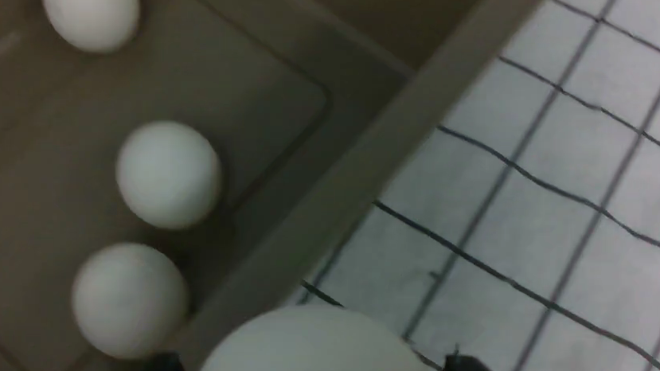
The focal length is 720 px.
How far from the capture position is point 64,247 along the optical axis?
0.896ft

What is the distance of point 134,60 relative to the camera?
12.62 inches

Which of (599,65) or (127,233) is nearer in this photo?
(127,233)

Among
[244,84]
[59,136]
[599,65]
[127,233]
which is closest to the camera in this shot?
[127,233]

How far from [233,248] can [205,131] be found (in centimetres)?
5.6

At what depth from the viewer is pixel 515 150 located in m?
0.314

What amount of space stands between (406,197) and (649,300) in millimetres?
101

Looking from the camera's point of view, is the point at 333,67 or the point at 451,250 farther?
the point at 333,67

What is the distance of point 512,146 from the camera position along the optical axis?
31.5 centimetres

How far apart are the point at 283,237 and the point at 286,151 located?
0.123m

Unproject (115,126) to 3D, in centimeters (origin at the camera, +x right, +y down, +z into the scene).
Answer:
(-9.0, -2.5, 30.2)

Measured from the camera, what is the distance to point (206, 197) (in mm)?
267

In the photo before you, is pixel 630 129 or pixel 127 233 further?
pixel 630 129

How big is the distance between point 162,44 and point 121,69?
22 millimetres

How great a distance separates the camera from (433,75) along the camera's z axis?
21.5 centimetres

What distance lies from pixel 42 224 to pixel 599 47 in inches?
10.25

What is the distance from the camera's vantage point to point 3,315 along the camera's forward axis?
0.846ft

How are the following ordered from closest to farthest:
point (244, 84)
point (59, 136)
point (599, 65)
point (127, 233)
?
point (127, 233) < point (59, 136) < point (244, 84) < point (599, 65)

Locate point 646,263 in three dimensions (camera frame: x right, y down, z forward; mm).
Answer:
(125, 31, 290)

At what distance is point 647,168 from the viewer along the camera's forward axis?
0.314 metres

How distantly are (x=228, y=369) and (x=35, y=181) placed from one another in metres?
0.209

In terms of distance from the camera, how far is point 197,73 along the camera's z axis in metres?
0.320

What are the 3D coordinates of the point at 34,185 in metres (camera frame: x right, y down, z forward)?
(-0.119, 0.000, 0.285)
